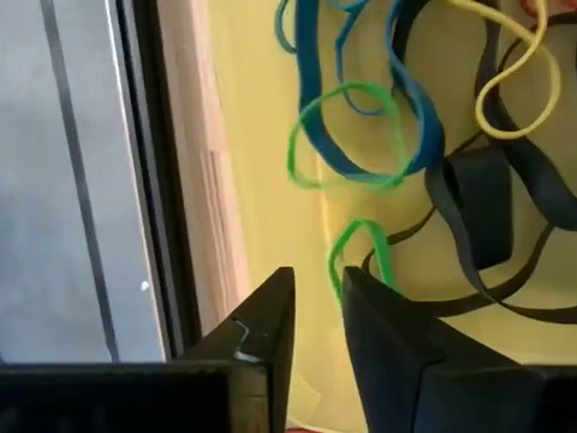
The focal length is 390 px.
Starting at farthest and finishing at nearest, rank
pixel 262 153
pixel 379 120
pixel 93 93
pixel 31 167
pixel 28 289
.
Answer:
pixel 28 289 → pixel 31 167 → pixel 93 93 → pixel 262 153 → pixel 379 120

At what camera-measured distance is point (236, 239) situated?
235mm

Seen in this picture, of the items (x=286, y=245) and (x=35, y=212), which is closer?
(x=286, y=245)

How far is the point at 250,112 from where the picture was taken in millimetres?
202

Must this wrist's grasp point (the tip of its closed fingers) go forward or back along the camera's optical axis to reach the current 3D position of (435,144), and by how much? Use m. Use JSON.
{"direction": "forward", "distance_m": 0.048}

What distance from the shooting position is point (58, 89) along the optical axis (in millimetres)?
1636

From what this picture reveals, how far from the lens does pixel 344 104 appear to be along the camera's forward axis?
0.185 meters

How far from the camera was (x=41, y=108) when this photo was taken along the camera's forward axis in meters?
1.714

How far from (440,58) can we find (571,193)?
0.072m

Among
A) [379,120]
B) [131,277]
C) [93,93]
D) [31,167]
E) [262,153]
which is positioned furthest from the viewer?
[31,167]

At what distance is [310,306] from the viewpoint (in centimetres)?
21.4

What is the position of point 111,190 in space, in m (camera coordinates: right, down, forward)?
(-0.745, -0.109, 1.636)

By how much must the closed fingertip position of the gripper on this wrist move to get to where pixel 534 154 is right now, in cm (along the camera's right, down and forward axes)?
(7.9, -4.3, 3.2)

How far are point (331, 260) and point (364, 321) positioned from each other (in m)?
0.123

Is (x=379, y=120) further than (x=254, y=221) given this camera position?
No

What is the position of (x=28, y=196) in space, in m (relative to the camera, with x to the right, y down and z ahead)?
(-1.290, -0.098, 1.920)

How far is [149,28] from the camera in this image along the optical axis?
219 mm

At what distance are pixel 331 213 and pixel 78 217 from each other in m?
1.850

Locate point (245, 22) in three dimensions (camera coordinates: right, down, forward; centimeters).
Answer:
(-2.1, -9.4, 18.9)

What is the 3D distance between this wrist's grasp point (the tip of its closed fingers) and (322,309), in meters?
0.108

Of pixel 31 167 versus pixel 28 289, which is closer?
pixel 31 167

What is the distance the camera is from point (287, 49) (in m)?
0.182

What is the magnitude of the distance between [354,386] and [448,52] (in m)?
0.178

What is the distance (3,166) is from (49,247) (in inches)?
18.78

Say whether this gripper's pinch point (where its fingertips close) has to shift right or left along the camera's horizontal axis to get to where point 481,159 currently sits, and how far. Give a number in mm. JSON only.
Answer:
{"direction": "right", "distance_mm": 62}

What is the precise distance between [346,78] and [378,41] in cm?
2.0

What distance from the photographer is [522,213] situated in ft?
0.523
